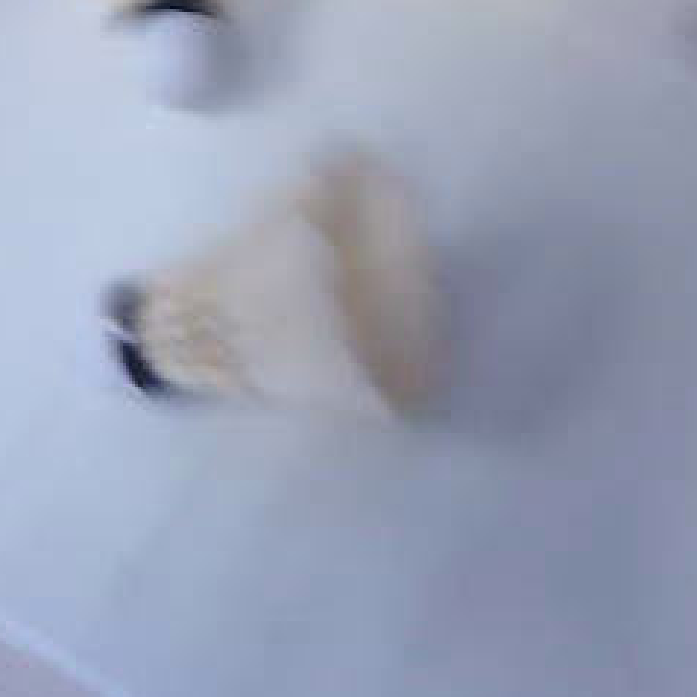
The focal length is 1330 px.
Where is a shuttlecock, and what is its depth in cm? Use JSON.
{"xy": [314, 303], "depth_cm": 32.9}
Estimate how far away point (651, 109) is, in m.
0.339
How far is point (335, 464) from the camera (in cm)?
30.7
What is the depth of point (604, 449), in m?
0.296
